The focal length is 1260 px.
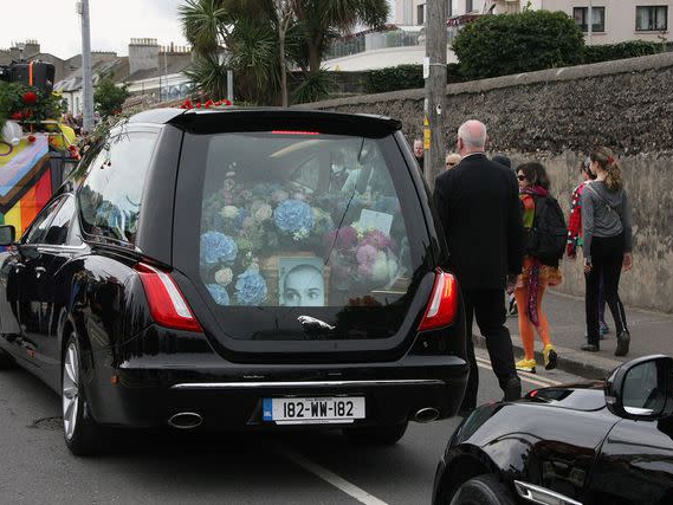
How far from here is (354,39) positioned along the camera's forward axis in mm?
60163

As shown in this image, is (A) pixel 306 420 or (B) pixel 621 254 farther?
(B) pixel 621 254

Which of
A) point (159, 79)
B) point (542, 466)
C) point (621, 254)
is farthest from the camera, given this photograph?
point (159, 79)

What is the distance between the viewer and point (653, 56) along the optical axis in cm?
1401

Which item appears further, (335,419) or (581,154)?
(581,154)

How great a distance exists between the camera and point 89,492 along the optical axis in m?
6.26

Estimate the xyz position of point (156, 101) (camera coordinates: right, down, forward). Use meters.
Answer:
(-9.21, -7.76, 64.51)

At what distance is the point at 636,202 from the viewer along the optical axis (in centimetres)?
1451

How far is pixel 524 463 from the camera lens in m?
3.79

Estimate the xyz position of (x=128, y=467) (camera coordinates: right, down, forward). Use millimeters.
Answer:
(-1125, 1163, 6802)

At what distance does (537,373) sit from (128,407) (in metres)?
5.29

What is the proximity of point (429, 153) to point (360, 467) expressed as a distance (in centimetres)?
896

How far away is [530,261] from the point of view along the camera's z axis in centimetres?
1038

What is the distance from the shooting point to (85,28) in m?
28.5

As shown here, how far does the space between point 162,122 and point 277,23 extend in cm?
3464

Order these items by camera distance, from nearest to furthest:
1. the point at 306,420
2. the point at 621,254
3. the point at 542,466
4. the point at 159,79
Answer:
the point at 542,466
the point at 306,420
the point at 621,254
the point at 159,79

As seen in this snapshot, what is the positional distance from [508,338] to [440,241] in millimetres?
1756

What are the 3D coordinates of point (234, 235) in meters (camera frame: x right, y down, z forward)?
(-0.51, -0.08, 6.33)

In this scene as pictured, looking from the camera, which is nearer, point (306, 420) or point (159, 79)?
point (306, 420)

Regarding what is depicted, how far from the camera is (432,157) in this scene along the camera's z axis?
15.5 metres

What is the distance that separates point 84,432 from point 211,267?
1.34 metres

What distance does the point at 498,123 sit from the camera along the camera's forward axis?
17186 millimetres

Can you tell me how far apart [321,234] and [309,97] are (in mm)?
32339
